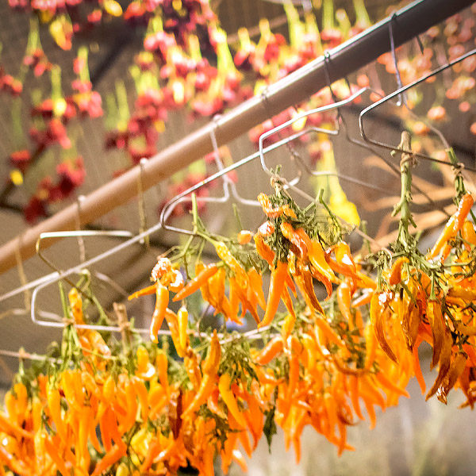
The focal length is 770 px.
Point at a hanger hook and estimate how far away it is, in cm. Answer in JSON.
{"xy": [396, 62], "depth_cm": 79.8}
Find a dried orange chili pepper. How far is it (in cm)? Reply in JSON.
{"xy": [206, 377], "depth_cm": 87.6}
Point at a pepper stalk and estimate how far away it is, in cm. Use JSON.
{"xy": [404, 193], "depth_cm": 73.2}
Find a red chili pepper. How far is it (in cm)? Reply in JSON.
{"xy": [274, 292], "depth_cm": 72.3}
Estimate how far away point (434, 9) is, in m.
0.85
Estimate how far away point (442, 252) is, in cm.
75.1
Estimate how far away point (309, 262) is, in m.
0.70
